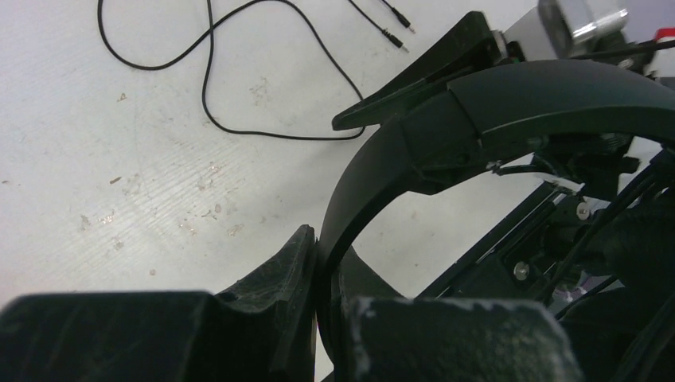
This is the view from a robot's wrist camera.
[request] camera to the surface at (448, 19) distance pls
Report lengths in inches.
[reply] 20.2 in
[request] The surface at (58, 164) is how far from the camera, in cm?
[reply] 35.9 cm
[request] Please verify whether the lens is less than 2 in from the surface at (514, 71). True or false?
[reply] false
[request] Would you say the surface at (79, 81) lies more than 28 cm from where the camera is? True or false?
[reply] true
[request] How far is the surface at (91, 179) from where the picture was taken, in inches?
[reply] 14.5 in
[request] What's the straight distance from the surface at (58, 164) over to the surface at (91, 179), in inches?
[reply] 1.3 in
